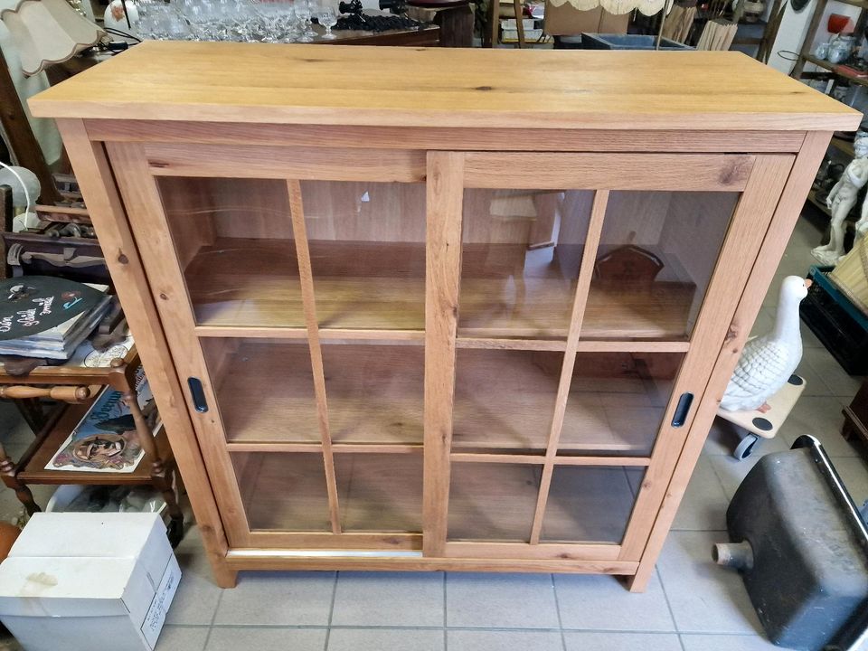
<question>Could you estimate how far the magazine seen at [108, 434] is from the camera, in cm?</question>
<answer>150.3cm.</answer>
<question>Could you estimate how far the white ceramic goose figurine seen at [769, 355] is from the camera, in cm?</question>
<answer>164.1cm.</answer>
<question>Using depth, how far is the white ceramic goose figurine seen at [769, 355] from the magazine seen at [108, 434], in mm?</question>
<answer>1451mm.</answer>
